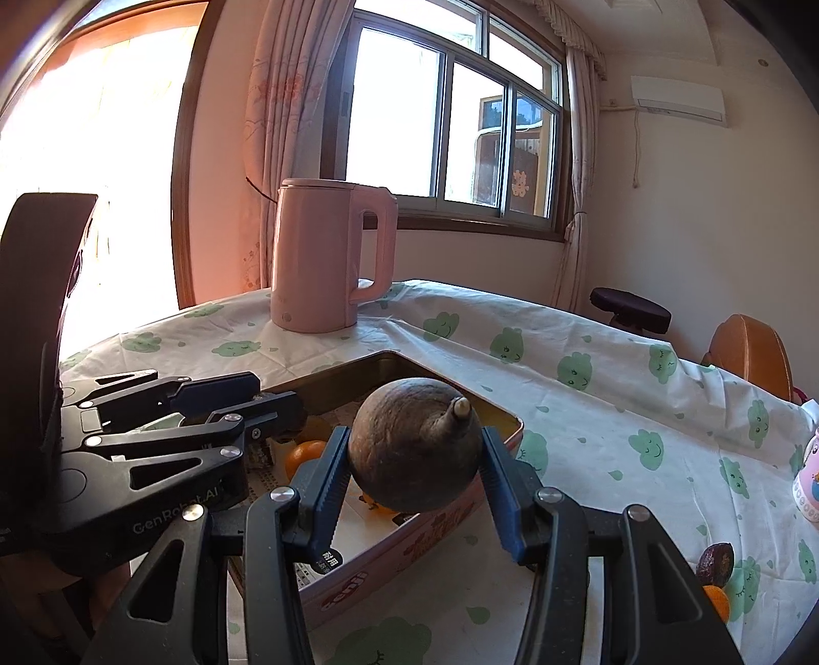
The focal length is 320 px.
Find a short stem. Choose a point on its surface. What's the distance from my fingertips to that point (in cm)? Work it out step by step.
Where the fingertips would meet: pixel (415, 439), depth ≈ 12.9 cm
Short stem: pixel (460, 408), depth ≈ 8.6 cm
Forward = object depth - fingertip depth = 8.6 - 12.9 = -4.3 cm
Right of the fingertips ≈ 1.2 cm
Down from the fingertips ≈ -2.1 cm
Total distance = sqrt(forward^2 + right^2 + down^2) = sqrt((-4.3)^2 + 1.2^2 + (-2.1)^2) = 4.9 cm
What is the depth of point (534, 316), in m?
0.40
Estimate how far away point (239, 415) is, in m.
0.12
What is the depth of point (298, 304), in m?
0.42
